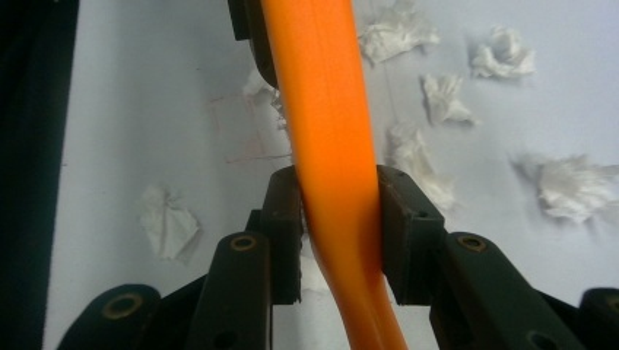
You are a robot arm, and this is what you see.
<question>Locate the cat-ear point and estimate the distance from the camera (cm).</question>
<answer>I can't answer that: there isn't a cat-ear point in the photo.</answer>
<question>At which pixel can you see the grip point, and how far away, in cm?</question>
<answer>(340,212), 9 centimeters</answer>
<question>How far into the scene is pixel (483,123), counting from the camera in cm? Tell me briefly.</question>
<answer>Pixel (483,123) sits about 21 centimeters away.</answer>
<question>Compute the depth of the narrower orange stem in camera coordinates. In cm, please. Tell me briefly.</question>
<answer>Roughly 8 centimeters.</answer>
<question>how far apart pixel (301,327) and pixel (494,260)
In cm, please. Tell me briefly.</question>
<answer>They're about 13 centimeters apart.</answer>
